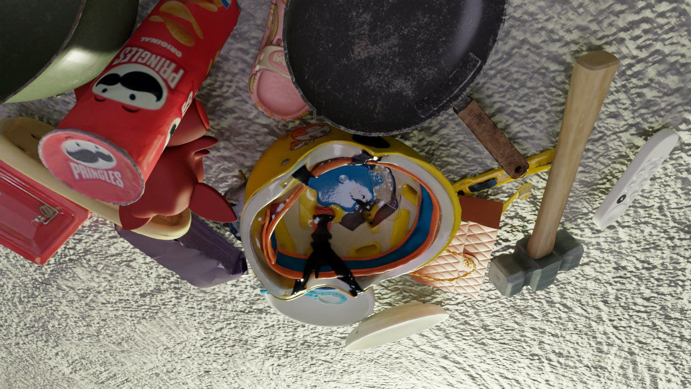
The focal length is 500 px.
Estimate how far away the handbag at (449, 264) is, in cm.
67.1
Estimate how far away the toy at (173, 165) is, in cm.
54.0
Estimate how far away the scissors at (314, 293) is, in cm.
72.4
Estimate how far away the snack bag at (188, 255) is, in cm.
76.4
